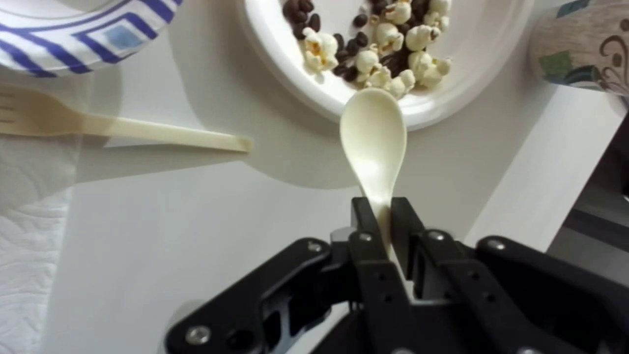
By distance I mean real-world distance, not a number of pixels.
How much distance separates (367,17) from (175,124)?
0.138 metres

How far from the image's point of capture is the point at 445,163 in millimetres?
289

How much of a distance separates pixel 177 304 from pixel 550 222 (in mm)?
344

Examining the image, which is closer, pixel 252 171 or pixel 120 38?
pixel 120 38

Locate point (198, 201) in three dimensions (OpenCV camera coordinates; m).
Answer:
(-0.075, 0.014, 0.227)

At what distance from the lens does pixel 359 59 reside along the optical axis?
234 millimetres

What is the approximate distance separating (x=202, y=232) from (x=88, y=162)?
0.251 feet

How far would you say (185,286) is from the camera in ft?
0.785

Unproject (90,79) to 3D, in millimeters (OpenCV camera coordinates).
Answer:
(-118, -52, 188)

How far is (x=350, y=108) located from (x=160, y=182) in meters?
0.122

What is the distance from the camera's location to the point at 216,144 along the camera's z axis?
0.712 ft

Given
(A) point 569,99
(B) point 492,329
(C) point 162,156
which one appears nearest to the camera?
(B) point 492,329

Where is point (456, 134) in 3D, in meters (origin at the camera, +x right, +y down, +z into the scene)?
(0.111, -0.035, 0.286)

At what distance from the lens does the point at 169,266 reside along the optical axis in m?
0.232

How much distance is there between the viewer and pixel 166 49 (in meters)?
0.197

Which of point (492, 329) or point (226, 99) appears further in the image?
point (226, 99)

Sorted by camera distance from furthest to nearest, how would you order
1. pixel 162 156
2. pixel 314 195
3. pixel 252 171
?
pixel 314 195 > pixel 252 171 > pixel 162 156

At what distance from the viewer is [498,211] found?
1.063 ft

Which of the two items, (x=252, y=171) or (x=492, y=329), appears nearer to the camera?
(x=492, y=329)

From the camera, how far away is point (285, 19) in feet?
0.713

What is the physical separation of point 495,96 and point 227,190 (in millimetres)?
223

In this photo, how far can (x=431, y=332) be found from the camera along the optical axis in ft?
0.281
